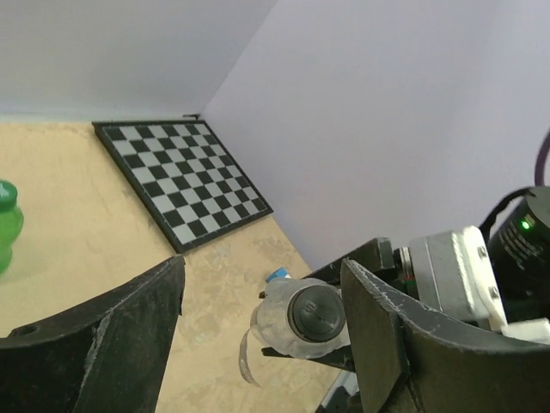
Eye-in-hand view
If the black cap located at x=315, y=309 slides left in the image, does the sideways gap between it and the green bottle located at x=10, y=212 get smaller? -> yes
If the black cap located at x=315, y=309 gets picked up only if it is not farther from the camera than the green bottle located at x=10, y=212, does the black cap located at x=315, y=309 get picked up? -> yes
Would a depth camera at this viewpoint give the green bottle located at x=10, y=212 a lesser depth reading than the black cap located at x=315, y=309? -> no
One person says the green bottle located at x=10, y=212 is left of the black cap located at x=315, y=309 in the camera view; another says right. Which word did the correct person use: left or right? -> left
